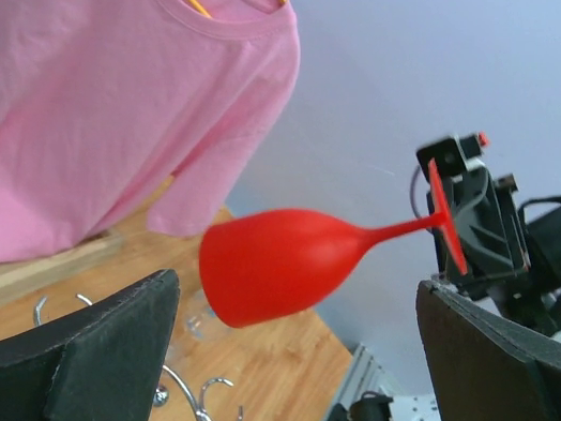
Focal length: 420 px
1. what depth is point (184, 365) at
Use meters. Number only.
0.629
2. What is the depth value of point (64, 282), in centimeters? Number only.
59.1
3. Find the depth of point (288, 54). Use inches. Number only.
18.8
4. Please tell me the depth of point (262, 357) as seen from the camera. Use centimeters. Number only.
74.7
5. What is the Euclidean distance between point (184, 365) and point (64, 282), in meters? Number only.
0.211
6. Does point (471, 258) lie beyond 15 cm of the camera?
yes
